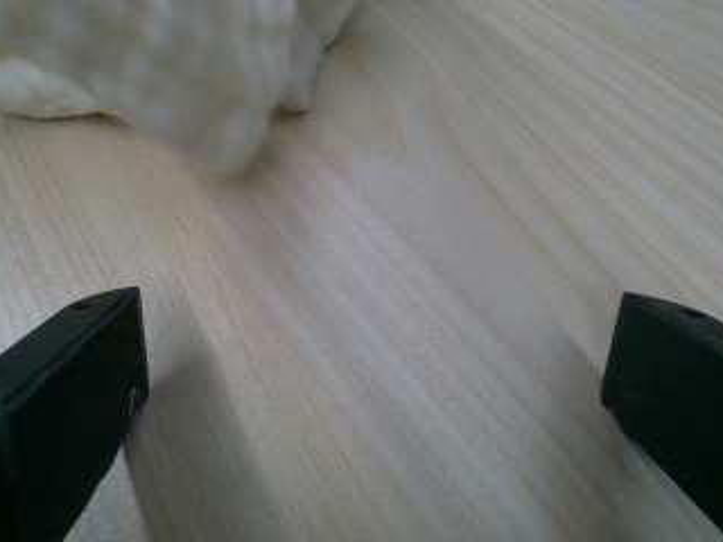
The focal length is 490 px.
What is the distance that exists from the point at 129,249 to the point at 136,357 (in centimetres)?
4.3

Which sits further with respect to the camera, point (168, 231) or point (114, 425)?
point (168, 231)

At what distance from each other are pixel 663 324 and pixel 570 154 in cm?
6.9

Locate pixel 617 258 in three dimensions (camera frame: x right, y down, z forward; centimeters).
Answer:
(5.9, -0.3, 11.8)

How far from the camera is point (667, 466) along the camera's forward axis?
0.249ft

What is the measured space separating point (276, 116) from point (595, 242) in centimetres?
8.6

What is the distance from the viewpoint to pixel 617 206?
124 mm

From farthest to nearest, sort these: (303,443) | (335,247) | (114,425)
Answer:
(335,247) > (303,443) > (114,425)

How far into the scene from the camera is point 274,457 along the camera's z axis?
92mm

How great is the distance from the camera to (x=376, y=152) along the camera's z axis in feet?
0.42

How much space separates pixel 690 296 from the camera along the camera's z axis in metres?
0.11

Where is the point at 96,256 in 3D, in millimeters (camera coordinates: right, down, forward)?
(-61, -3, 109)

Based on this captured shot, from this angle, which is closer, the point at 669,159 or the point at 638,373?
the point at 638,373

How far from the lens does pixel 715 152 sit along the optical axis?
0.13m

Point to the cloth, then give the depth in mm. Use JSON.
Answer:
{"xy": [175, 68], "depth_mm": 95}

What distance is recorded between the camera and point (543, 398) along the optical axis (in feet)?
0.33

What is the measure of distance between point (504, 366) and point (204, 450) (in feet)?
0.20

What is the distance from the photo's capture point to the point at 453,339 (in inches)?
4.15
